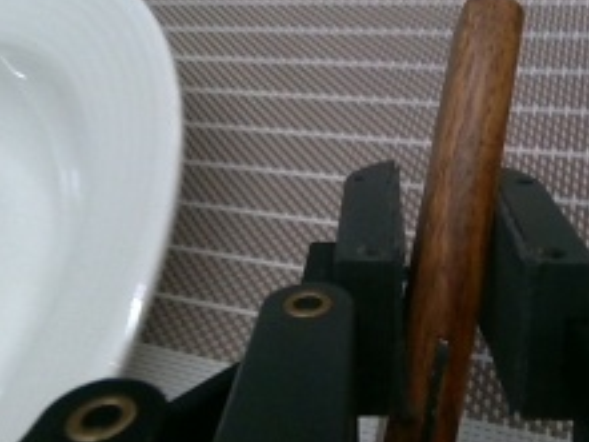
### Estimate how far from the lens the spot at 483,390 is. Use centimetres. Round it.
About 11 centimetres.

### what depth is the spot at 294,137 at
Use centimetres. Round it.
About 16 centimetres.

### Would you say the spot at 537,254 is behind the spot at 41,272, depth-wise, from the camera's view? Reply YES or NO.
NO.

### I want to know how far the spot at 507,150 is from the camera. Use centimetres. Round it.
About 13 centimetres.

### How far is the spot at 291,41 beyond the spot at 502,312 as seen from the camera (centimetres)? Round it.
About 10 centimetres.

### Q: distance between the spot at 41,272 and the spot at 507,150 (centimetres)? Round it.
About 12 centimetres.

